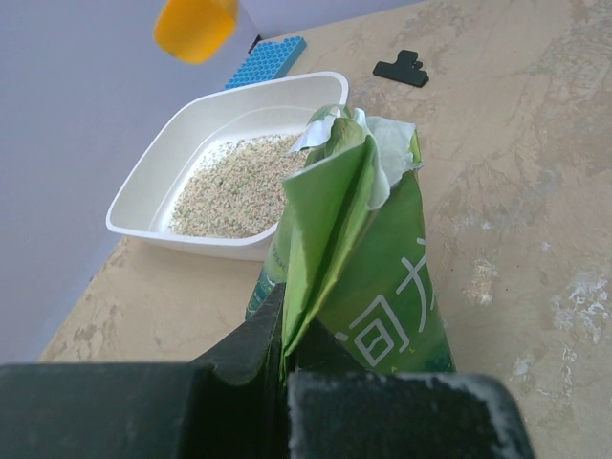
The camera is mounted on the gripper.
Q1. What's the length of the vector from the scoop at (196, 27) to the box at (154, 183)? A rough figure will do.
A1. 13 inches

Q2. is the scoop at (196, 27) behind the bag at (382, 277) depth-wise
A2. yes

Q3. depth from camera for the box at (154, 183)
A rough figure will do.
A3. 24 inches

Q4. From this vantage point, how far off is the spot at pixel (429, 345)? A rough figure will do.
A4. 8 inches

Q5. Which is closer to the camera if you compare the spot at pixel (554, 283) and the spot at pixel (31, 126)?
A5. the spot at pixel (554, 283)

